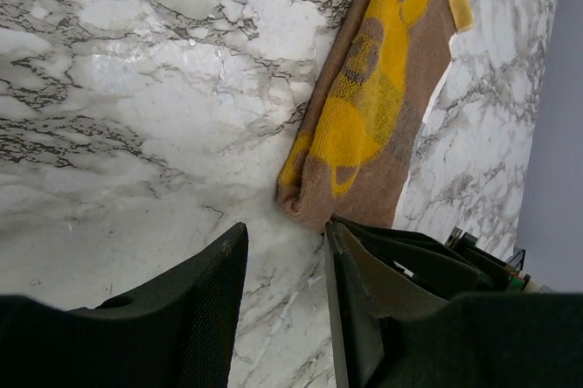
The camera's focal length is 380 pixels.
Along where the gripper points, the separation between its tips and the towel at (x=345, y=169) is 97mm.
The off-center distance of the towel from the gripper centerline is 38mm right.
